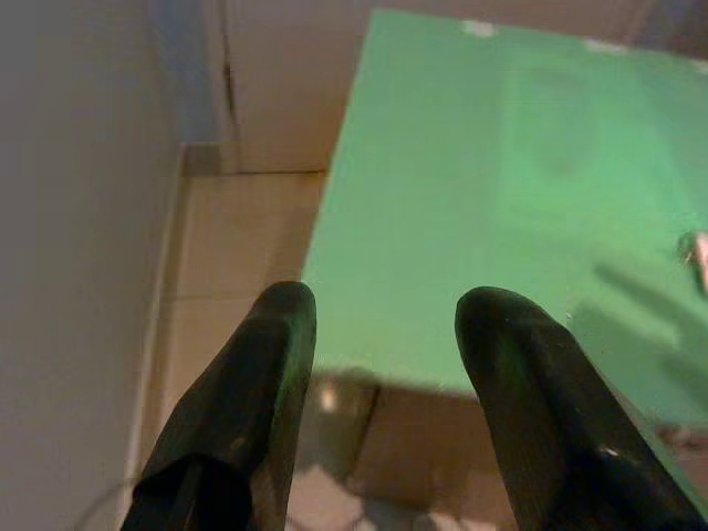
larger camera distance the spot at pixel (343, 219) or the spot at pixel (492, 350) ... the spot at pixel (343, 219)
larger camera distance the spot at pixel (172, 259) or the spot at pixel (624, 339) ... the spot at pixel (172, 259)
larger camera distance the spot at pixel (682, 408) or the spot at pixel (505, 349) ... the spot at pixel (682, 408)
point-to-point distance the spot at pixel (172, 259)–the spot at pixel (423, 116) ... 63.8 cm
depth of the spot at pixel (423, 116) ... 32.8 cm
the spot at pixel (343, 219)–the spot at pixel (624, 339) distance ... 14.9 cm
